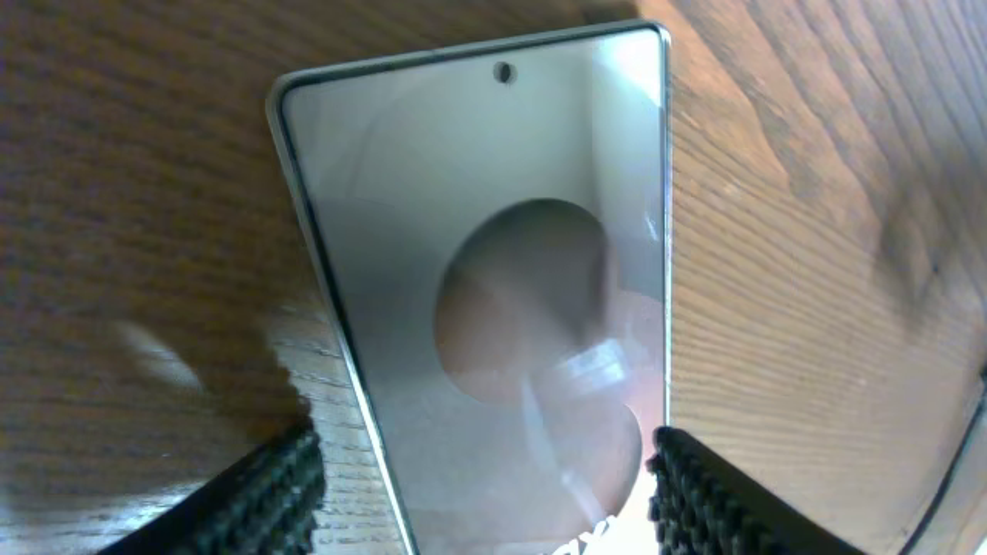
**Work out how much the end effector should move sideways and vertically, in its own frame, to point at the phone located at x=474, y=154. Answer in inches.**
Move 0.1 inches to the left and 2.1 inches up.

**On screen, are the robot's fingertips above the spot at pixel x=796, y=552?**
Yes.

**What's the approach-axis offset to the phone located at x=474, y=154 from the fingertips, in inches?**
Around 0.8 inches to go.

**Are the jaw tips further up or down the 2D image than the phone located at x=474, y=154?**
The jaw tips are further down in the 2D image.

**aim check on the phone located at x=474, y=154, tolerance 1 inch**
no

